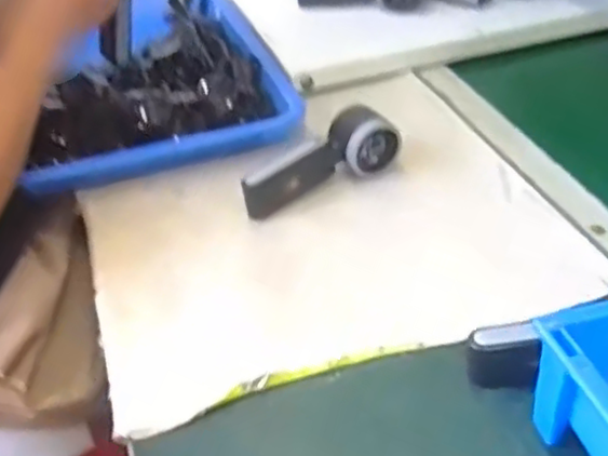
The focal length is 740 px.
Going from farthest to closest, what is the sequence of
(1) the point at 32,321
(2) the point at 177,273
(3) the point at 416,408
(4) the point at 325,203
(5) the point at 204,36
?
1. (5) the point at 204,36
2. (1) the point at 32,321
3. (4) the point at 325,203
4. (2) the point at 177,273
5. (3) the point at 416,408

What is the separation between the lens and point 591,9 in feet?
3.057

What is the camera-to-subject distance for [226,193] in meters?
0.715

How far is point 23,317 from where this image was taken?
0.787 meters

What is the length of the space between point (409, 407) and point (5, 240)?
19.22 inches

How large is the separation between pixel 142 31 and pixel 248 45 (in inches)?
8.52

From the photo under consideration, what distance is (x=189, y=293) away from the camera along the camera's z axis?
2.095 feet

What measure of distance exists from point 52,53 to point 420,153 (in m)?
0.362

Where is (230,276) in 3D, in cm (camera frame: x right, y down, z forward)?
(-6.5, 4.3, 65.6)

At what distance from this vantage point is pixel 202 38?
3.078 feet

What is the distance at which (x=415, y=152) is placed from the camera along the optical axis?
0.738 meters

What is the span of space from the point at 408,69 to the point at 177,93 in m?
0.274

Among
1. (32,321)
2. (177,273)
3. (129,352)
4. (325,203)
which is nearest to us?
(129,352)

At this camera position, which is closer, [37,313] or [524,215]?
[524,215]

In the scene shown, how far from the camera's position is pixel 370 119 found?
2.324 ft

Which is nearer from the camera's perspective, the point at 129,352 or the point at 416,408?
the point at 416,408

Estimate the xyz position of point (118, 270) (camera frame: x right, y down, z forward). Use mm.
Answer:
(-162, 38, 642)

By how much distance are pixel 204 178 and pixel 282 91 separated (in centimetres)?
14.9

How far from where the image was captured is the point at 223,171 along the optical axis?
0.733m

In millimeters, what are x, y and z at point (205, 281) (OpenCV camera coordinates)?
(-86, 47, 648)

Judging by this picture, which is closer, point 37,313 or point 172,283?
point 172,283

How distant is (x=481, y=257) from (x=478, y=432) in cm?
21.9

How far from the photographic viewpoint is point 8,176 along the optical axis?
0.669 meters
